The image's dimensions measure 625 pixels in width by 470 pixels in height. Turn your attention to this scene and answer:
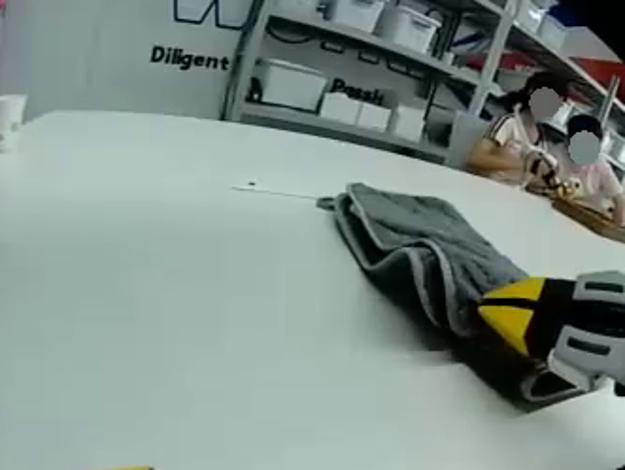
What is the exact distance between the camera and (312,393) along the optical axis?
0.669 ft

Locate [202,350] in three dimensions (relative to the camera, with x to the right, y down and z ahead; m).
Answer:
(-0.065, 0.063, 0.219)

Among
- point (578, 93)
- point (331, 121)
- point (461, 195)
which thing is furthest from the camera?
point (578, 93)

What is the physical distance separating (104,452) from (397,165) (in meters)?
0.992

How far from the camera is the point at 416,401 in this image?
21.3 centimetres

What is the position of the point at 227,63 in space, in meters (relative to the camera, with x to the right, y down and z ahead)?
(-0.603, -1.162, 2.499)

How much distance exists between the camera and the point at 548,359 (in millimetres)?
196

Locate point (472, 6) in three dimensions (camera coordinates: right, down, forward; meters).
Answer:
(1.031, -1.679, 2.359)

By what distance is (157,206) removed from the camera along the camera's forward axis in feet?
1.323

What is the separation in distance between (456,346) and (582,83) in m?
3.922

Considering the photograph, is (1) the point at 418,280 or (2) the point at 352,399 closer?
(2) the point at 352,399

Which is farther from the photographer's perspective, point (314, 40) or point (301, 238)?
point (314, 40)

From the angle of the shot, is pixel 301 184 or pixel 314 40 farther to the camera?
pixel 314 40

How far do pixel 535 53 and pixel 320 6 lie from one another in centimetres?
194.5

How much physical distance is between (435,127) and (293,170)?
8.672 feet

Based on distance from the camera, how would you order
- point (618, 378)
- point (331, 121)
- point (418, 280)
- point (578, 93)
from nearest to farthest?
point (618, 378)
point (418, 280)
point (331, 121)
point (578, 93)

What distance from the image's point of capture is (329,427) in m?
0.183

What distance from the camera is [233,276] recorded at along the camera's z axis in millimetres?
304

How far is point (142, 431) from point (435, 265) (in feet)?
0.730

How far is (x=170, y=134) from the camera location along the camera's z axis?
76.4 centimetres

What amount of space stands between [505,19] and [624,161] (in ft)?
7.932

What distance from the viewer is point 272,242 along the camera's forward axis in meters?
0.381

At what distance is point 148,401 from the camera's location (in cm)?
17.3
